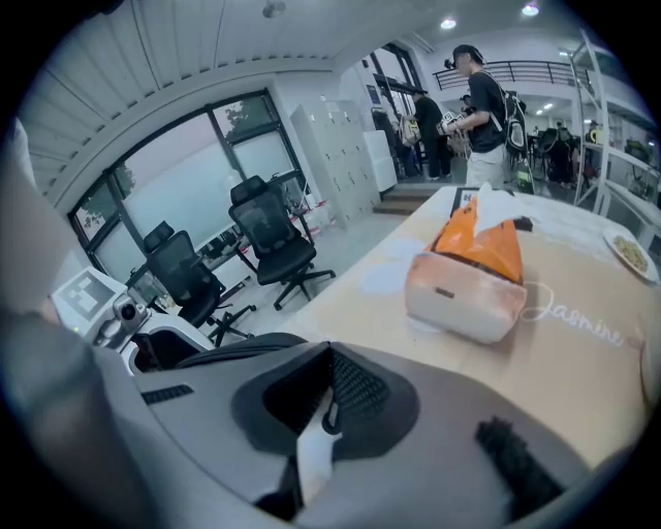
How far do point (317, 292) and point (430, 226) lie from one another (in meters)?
1.287

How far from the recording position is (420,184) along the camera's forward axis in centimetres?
226.6

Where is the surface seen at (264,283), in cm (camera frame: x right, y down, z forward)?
(-52.3, 12.7, 113.0)

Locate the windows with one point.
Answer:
[177, 175]

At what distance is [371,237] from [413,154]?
88.45 inches

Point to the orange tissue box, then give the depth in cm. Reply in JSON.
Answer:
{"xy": [470, 279], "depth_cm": 8.7}

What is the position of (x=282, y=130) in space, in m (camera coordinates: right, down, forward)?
(-0.781, -2.097, 1.878)

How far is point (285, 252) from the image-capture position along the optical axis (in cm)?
134.2

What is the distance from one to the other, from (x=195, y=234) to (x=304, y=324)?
101.00 inches

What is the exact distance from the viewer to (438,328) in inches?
4.86

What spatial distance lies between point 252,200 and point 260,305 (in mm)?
1086

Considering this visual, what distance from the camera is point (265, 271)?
3.933 ft

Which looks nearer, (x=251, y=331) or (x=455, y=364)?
(x=455, y=364)

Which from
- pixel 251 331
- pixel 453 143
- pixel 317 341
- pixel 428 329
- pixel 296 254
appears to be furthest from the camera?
pixel 453 143

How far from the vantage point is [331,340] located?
0.155 metres

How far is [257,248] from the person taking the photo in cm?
140.4

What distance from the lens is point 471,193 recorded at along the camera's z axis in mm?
287

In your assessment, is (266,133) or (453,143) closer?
(266,133)

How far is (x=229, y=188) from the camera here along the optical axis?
1.405 metres
